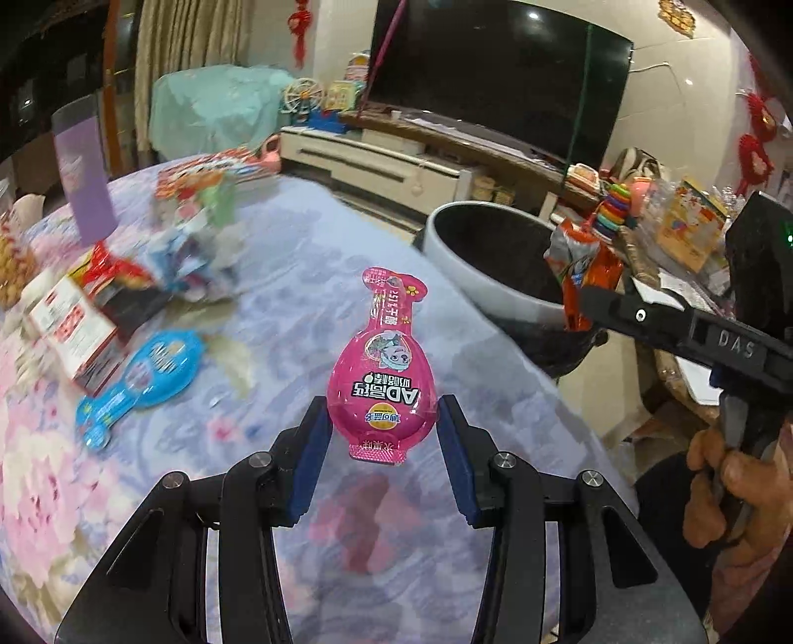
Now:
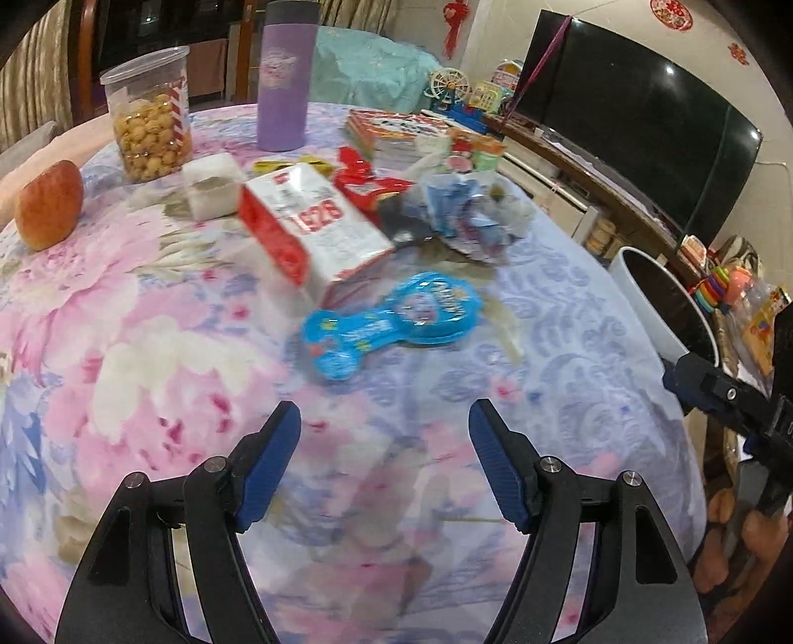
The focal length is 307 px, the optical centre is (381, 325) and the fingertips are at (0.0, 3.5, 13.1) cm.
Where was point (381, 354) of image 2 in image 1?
[123, 422]
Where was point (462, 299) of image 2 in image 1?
[176, 353]
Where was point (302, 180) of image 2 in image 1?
[62, 294]
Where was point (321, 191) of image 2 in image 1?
[72, 299]
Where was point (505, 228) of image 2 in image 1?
[213, 263]
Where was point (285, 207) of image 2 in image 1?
[52, 324]
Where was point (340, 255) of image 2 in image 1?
[80, 353]
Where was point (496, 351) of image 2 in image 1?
[222, 391]
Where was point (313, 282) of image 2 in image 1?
[72, 379]
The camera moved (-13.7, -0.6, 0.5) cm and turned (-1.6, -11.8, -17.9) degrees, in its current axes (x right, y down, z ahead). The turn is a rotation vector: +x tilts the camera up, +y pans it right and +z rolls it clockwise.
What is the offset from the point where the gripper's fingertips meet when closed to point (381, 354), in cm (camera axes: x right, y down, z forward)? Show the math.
Match in image 1: (123, 422)
Lens distortion: too large to triangulate
Depth by eye ≈ 15.6 cm
Right of the camera = (x - centre x) × depth / focal length = (381 - 381) × 15.6 / 307 = 0.0 cm
Down from the camera = (y - centre y) × depth / focal length = (354 - 325) × 15.6 / 307 = 1.5 cm
Offset = (right, down, depth) - fingertips = (0.0, 1.5, 15.6) - (0.0, 3.5, 13.1) = (0.0, -2.0, 2.5) cm
Between the fingers? no
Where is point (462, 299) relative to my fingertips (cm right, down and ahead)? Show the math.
Match in image 1: (176, 353)
Lens distortion: too large to triangulate
Depth by eye ≈ 17.3 cm
Right of the camera = (x - centre x) × depth / focal length = (462 - 381) × 17.3 / 307 = 4.6 cm
Down from the camera = (y - centre y) × depth / focal length = (299 - 325) × 17.3 / 307 = -1.5 cm
Offset = (right, down, depth) - fingertips = (4.6, -1.5, 17.3) - (0.0, 3.5, 13.1) = (4.6, -5.0, 4.2) cm
Between the fingers? no
